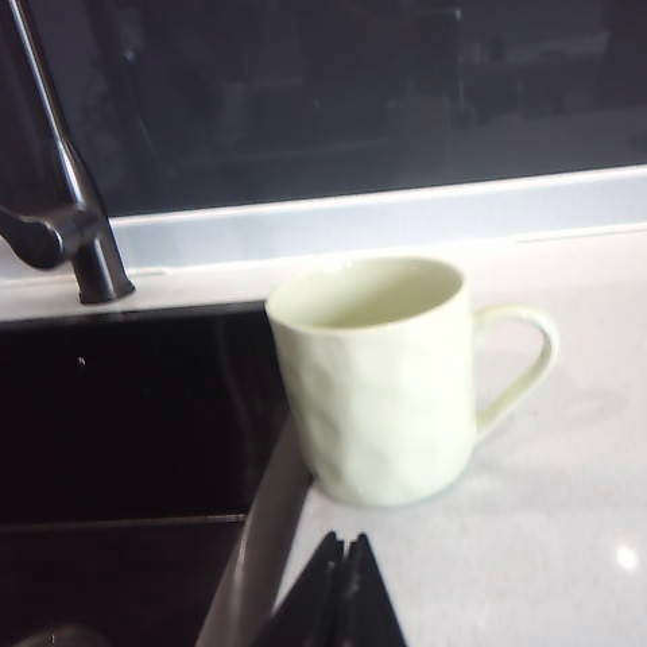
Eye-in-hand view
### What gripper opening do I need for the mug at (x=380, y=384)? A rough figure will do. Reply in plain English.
The mug at (x=380, y=384): about 12 cm.

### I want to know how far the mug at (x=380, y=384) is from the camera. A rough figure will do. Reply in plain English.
Roughly 24 cm.

